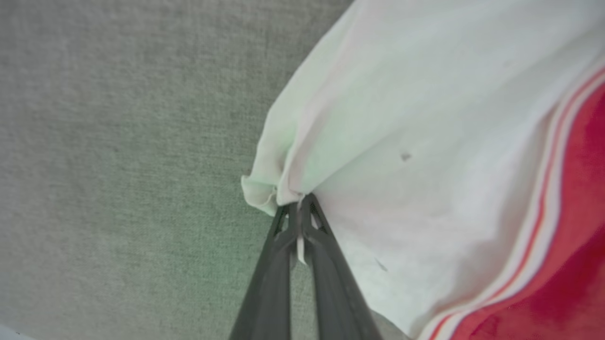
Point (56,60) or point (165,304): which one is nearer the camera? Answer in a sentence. Depth-wise, of point (56,60) and point (165,304), the nearer is point (56,60).
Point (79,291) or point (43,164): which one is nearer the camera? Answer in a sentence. Depth-wise, of point (79,291) and point (43,164), the nearer is point (43,164).
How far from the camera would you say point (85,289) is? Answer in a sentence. The estimated depth of point (85,289) from the camera is 0.122 metres.
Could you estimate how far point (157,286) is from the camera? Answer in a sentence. In camera coordinates, point (157,286) has a depth of 0.118 metres.
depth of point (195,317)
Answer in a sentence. The range from the camera to point (195,317) is 0.124 metres.
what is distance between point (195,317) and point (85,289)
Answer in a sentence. Taking depth into account, point (195,317) and point (85,289) are 0.064 metres apart.
